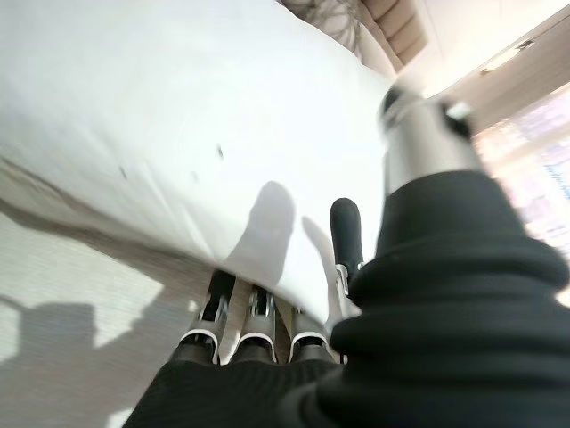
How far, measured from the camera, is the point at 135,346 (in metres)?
0.133

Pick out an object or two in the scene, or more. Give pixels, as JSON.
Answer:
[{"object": "duvet", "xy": [179, 115]}]

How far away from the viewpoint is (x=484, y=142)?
188.4cm

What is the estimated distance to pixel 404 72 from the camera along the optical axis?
5.459 ft
